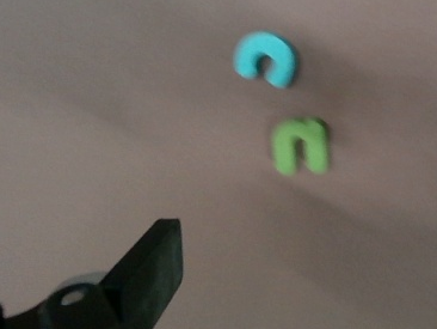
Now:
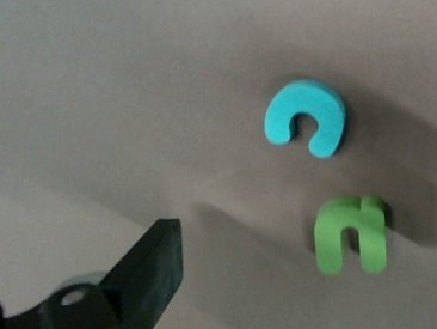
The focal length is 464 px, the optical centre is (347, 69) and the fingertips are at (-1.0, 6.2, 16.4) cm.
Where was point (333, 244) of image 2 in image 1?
[286, 150]
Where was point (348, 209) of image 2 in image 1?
[297, 125]
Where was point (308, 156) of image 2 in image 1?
[269, 87]
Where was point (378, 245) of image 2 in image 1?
[319, 151]
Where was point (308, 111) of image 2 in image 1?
[266, 52]
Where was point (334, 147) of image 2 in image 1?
[288, 82]
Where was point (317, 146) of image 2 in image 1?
[274, 79]
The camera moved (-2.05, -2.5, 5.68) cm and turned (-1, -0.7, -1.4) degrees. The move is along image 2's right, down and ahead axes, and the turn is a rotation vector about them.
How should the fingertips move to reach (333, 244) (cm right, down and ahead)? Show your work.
In image 1: (286, 150)
Lens distortion: small
With the camera's turn undone = (286, 150) rotated by (1, 0.7, 1.4) degrees = (290, 140)
Disparity in y = 140 − 244 = -104 px
Pixels from centre = 140 − 69 = 71 px
Depth = (focal length × move down − pixels from centre × move ahead) / disparity = (464 × (-2.5) − 71 × 5.68) / (-104) = (-1160 − 403.28) / (-104) = -1563.28 / (-104) = 15.0 cm
Right of the camera = (x − centre x) × depth / focal length = (333 − 347) × 15.0 / 464 = -0.5 cm
Down from the camera = (y − centre y) × depth / focal length = (244 − 69) × 15.0 / 464 = 5.7 cm
Offset = (right, down, depth) − fingertips = (-0.5, 5.7, 15.0) − (-1.0, 6.2, 16.4) = (0.5, -0.5, -1.4) cm
Is that point where the fingertips would close? yes
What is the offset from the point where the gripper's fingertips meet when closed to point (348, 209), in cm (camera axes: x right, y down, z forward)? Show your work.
In image 1: (297, 125)
Lens distortion: small
With the camera's turn undone = (297, 125) rotated by (1, 0.7, 1.4) degrees = (302, 116)
Disparity in y = 116 − 209 = -93 px
Pixels from centre = 116 − 69 = 47 px
Depth = (focal length × move down − pixels from centre × move ahead) / disparity = (464 × (-2.5) − 47 × 5.68) / (-93) = (-1160 − 266.96) / (-93) = -1426.96 / (-93) = 15.3 cm
Right of the camera = (x − centre x) × depth / focal length = (348 − 347) × 15.3 / 464 = 0.0 cm
Down from the camera = (y − centre y) × depth / focal length = (209 − 69) × 15.3 / 464 = 4.6 cm
Offset = (right, down, depth) − fingertips = (0.0, 4.6, 15.3) − (-1.0, 6.2, 16.4) = (1.0, -1.6, -1.1) cm
Is that point where the fingertips would close? maybe
